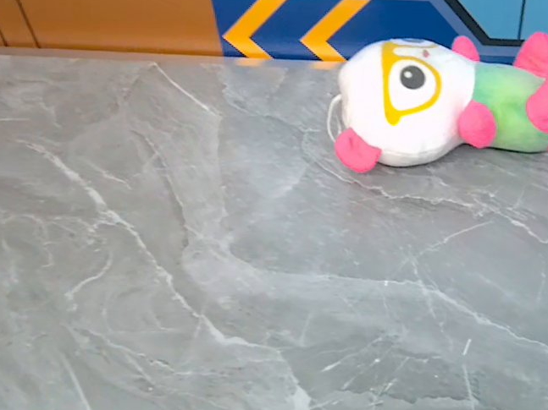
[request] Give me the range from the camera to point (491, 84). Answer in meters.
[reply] The depth is 0.420 meters.
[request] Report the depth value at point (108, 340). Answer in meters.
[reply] Roughly 0.407 meters from the viewpoint.
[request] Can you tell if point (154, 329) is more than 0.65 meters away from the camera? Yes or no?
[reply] no
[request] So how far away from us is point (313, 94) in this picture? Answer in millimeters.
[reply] The depth is 553 millimeters.
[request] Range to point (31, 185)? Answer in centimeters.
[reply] It's roughly 52.1 centimeters from the lens.
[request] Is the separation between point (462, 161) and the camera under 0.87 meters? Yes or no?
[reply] yes
